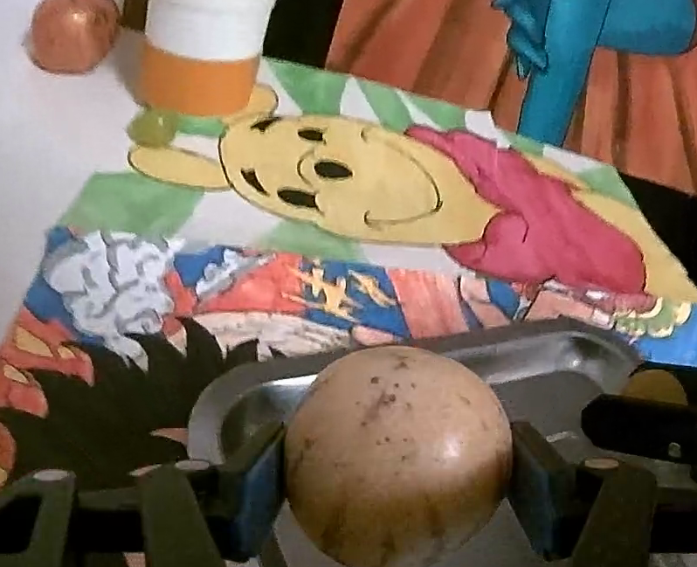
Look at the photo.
white-and-orange jar position in the image: column 206, row 36
